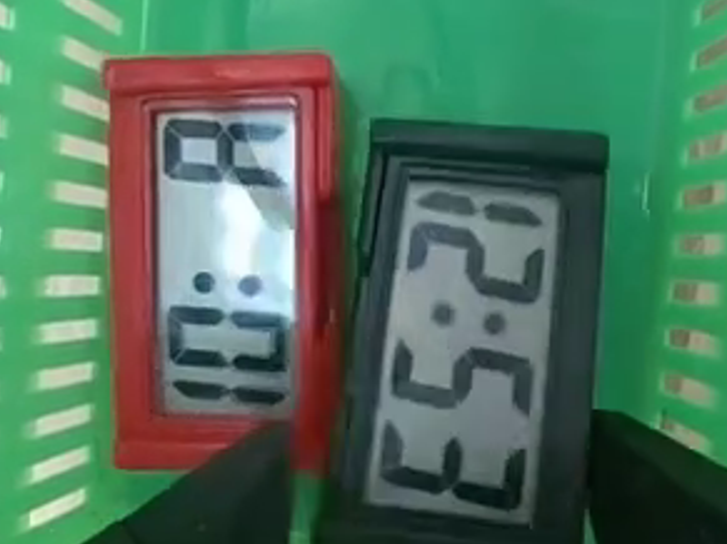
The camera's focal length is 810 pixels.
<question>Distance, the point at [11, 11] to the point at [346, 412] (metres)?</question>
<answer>Straight line: 0.067 m.</answer>
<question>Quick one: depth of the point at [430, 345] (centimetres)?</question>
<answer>About 10.3 cm.</answer>
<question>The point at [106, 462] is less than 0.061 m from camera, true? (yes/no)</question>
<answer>no</answer>
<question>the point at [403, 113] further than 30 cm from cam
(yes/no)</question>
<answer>no</answer>
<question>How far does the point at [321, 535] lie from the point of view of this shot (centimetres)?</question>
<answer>Roughly 10.0 cm from the viewpoint.</answer>
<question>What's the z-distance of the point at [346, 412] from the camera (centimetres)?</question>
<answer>10.4 cm.</answer>
